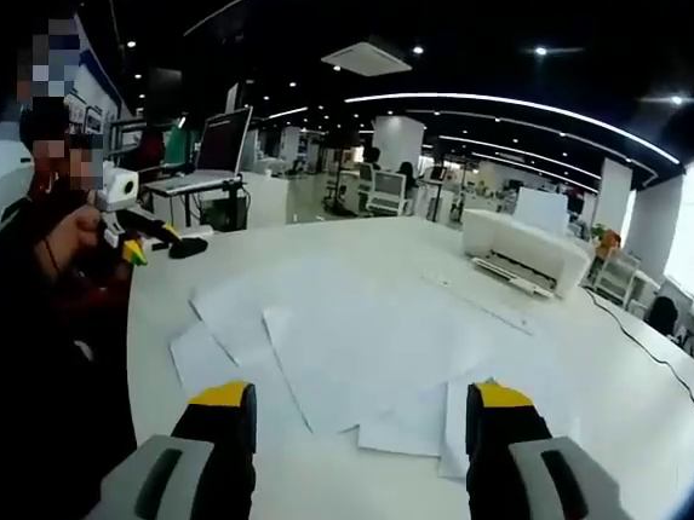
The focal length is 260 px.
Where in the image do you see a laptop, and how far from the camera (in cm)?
[221, 148], 78.5 cm

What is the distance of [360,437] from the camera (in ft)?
0.637

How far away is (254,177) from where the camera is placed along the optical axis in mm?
2310

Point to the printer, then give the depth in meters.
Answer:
[523, 250], 0.623 meters

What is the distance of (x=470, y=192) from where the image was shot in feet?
17.086

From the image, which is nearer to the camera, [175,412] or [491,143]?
[175,412]

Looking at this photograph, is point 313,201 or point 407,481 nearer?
point 407,481

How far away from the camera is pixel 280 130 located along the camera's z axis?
5.225 meters

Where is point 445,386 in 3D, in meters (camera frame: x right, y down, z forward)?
(0.115, 0.150, 0.260)

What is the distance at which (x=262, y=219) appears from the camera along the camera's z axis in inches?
85.88

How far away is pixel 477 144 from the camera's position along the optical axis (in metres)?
4.975

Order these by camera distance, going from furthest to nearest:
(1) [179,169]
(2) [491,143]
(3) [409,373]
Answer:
(2) [491,143]
(1) [179,169]
(3) [409,373]

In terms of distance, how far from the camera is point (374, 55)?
247.0 cm

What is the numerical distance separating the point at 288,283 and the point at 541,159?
262.44 inches

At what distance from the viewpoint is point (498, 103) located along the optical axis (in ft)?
11.414

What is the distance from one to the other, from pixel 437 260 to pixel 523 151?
19.899ft

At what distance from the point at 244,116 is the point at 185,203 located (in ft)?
3.419

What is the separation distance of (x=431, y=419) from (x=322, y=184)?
5.498 meters

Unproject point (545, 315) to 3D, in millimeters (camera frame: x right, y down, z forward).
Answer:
(447, 120, 439)
